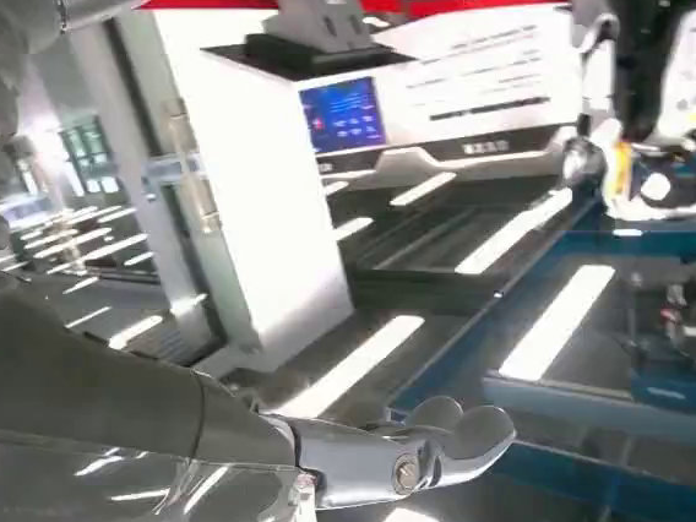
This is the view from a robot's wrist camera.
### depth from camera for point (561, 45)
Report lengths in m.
Its depth is about 6.449 m.

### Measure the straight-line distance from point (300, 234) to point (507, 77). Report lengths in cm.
Around 452.2 cm.

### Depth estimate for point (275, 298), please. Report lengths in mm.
3668 mm, roughly.

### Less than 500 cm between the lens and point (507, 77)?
No

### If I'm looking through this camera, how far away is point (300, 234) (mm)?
Point (300, 234) sits about 3835 mm away.

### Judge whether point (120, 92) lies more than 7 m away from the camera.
No

